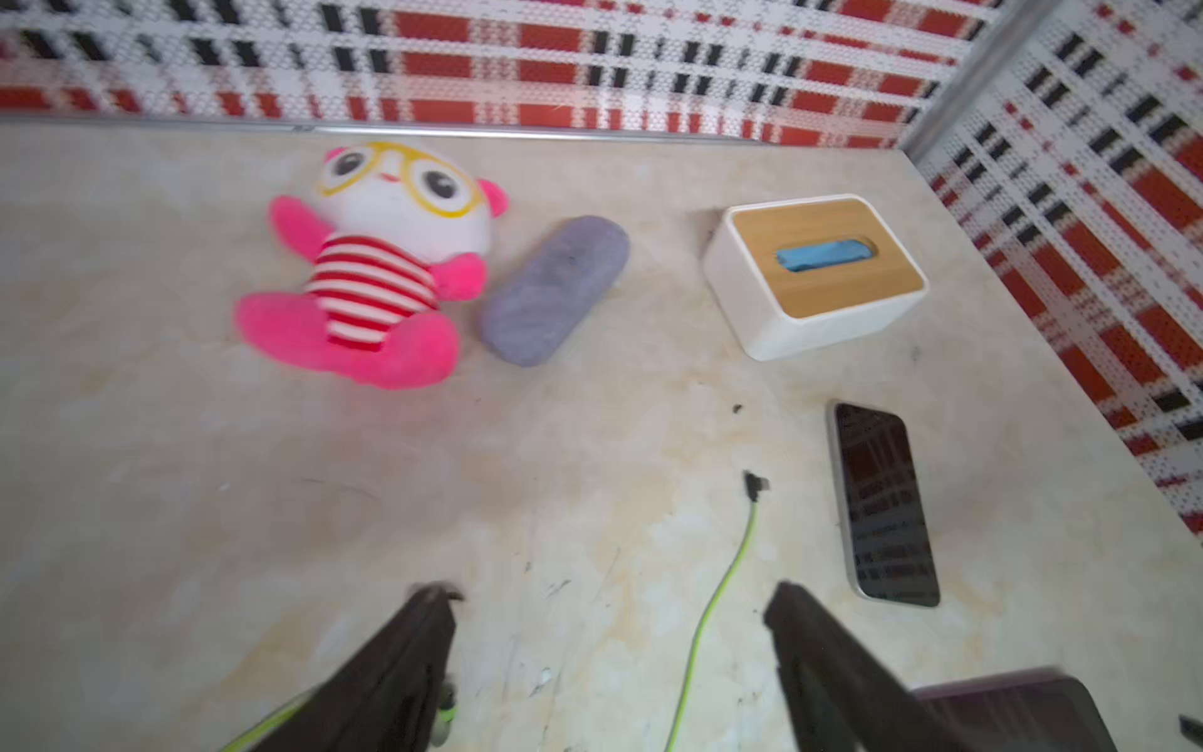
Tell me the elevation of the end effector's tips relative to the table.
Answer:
19.5 cm.
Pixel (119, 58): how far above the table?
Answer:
2.6 cm.
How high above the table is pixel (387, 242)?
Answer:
7.2 cm.
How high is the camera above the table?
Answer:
30.1 cm.
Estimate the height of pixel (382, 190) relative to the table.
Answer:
8.5 cm.
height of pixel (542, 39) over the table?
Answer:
6.6 cm.
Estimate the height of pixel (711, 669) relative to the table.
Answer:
0.0 cm.
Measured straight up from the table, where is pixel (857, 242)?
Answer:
5.8 cm.
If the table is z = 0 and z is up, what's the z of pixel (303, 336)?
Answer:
6.8 cm.
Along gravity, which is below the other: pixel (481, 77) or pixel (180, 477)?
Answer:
Pixel (180, 477).
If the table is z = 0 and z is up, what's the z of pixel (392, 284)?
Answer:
7.0 cm.
